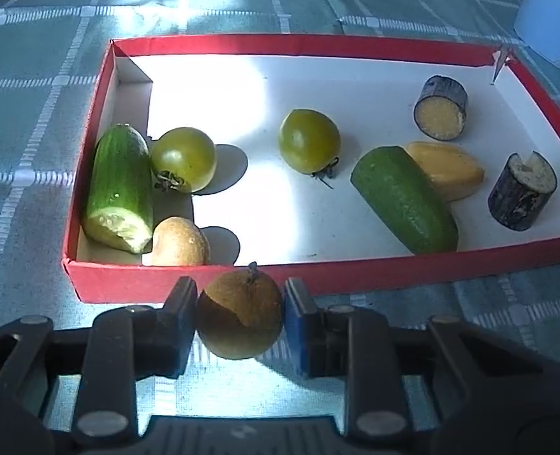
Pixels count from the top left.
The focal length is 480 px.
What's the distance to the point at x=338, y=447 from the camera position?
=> 61mm.
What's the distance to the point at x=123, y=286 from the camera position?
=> 189mm.
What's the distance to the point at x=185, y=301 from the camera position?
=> 119mm.
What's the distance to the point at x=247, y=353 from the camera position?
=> 142mm.
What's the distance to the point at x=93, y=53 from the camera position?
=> 337mm.
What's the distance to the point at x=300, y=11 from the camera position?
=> 421mm.
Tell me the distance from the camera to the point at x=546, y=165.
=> 253mm.
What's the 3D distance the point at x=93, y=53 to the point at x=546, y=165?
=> 337mm.
